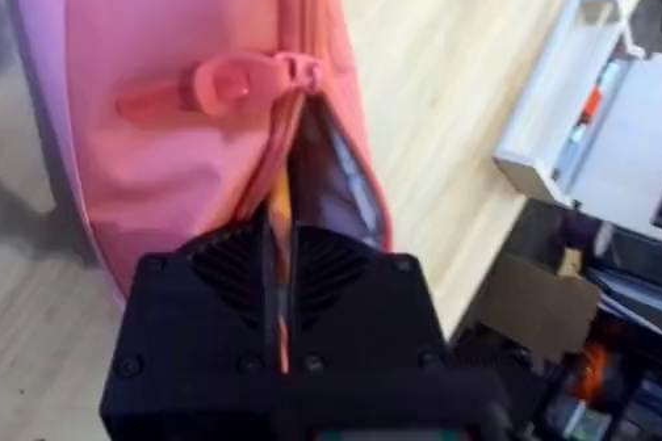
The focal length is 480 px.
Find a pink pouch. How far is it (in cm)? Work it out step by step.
Position in the image: (193, 58)
Edges: (56, 133), (355, 82)
Apparent size = sqrt((355 - 56)**2 + (133 - 82)**2) = 303 px
Real size ~ 11.9 cm
Depth = focal length * real size / apparent size = 480 * 11.9 / 303 = 18.9 cm
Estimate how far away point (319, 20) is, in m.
0.172
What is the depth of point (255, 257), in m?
0.155
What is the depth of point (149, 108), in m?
0.185
